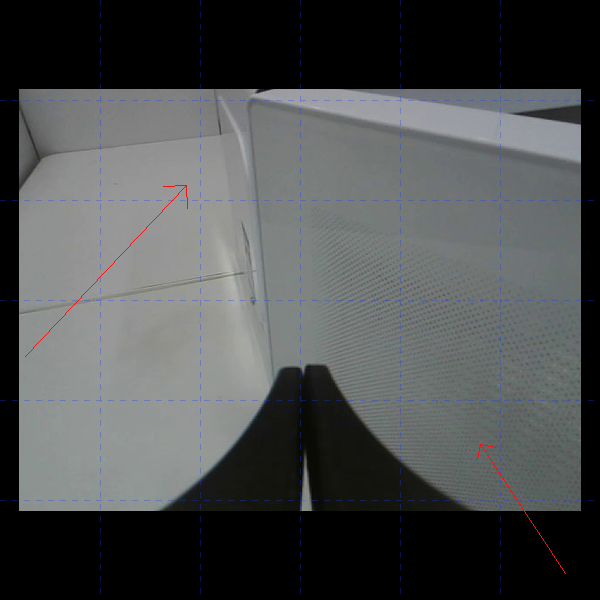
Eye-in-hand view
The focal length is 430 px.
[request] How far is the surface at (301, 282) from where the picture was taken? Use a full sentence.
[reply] The surface at (301, 282) appears at a camera distance of 257 millimetres.
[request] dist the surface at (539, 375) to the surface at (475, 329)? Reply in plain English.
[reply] Straight-line distance, the surface at (539, 375) to the surface at (475, 329): 27 millimetres.
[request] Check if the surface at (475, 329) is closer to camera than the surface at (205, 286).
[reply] yes
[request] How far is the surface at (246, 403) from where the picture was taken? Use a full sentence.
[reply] From the lens, the surface at (246, 403) is about 391 millimetres away.
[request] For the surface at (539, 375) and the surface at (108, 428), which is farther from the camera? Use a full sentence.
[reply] Of the two, the surface at (539, 375) and the surface at (108, 428), the farther is the surface at (108, 428).
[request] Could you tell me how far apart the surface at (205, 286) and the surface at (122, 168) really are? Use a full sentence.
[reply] The actual distance between the surface at (205, 286) and the surface at (122, 168) is close to 514 millimetres.
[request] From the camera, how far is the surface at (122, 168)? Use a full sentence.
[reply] The picture puts the surface at (122, 168) at a depth of 932 millimetres.
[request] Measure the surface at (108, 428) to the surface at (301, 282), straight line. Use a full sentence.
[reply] The surface at (301, 282) lies at a distance from the surface at (108, 428) of about 241 millimetres.
